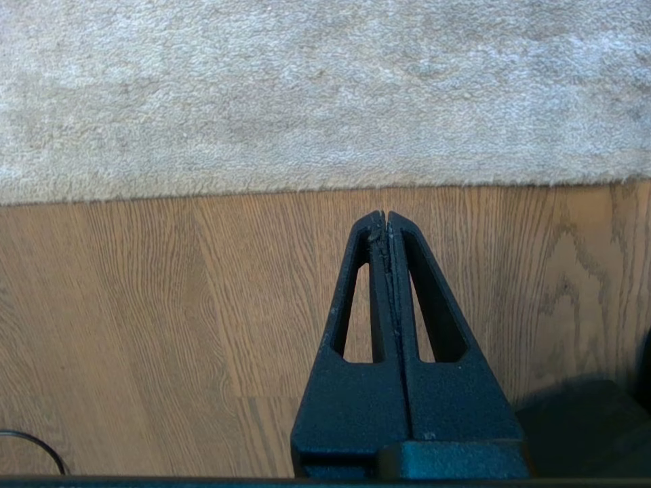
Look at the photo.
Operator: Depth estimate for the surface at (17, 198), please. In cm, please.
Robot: Around 50.2 centimetres.
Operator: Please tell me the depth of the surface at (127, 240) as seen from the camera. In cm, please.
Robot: Around 51.7 centimetres.
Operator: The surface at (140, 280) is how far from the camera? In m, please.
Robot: Around 0.538 metres.
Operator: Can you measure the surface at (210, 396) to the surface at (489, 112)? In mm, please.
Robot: Around 493 millimetres.
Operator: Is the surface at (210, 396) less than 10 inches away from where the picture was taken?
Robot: No.
